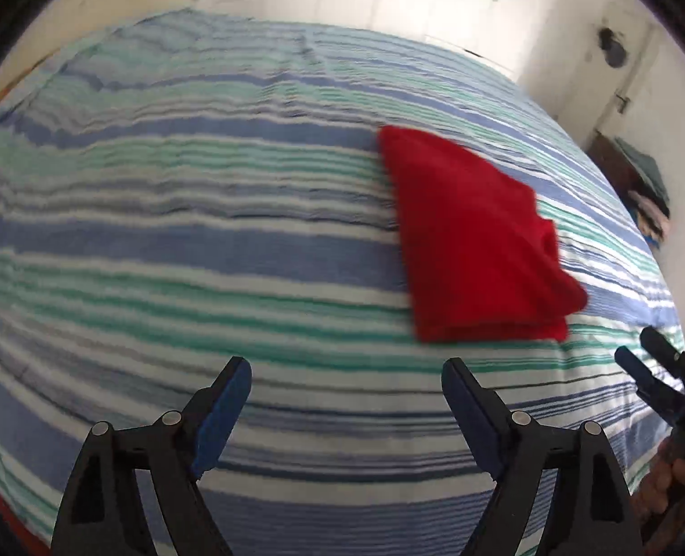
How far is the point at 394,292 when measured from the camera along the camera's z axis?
0.220m

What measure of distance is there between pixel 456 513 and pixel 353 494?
3.14 inches

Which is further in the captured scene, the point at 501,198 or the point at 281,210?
the point at 501,198

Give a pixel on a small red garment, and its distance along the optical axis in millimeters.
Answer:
[474,243], 224 millimeters

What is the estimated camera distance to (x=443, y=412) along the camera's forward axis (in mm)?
173

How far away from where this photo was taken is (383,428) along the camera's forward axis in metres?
0.162

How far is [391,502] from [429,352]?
0.371 ft

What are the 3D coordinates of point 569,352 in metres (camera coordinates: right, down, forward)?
(0.243, 0.077, 0.217)

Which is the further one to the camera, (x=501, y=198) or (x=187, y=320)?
(x=501, y=198)

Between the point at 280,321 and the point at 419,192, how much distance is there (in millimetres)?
177

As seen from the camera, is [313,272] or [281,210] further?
[281,210]

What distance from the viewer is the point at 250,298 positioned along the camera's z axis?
197 mm

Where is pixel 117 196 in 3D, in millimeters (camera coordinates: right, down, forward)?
(-261, -97, 234)

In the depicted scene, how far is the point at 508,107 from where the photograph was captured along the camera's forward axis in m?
0.628

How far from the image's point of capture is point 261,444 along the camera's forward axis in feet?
0.476

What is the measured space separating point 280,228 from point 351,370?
5.25 inches

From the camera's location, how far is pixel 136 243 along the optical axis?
8.26 inches

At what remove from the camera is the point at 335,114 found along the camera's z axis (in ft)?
1.225

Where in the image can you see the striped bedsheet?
(192, 239)
